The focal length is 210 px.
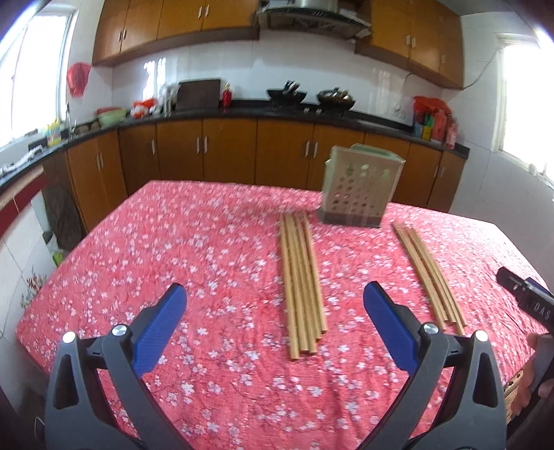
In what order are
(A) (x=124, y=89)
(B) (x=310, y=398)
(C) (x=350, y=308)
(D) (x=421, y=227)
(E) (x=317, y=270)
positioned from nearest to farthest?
(B) (x=310, y=398) < (C) (x=350, y=308) < (E) (x=317, y=270) < (D) (x=421, y=227) < (A) (x=124, y=89)

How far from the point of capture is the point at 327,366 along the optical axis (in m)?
0.168

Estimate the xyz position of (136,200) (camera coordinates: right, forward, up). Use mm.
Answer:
(-324, 413, 60)

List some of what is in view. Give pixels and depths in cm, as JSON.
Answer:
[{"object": "red flowery cloth", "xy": [172, 242], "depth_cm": 30.7}]

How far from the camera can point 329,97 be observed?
137.9cm

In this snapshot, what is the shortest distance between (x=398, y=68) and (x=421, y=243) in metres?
2.174

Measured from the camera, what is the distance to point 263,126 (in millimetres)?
1320

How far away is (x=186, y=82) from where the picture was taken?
1511 mm

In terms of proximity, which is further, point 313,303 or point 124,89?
point 124,89

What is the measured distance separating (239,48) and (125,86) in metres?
1.307

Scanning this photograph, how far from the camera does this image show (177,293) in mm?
97

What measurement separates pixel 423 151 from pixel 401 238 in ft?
5.000

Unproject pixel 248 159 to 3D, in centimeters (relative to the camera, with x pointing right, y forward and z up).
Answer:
(-19.8, 143.8, 47.2)

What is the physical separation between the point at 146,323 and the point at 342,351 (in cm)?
18.8

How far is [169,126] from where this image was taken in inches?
50.19

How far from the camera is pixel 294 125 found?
131.8 cm

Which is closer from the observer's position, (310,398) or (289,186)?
(310,398)

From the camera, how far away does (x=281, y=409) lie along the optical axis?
0.429 ft
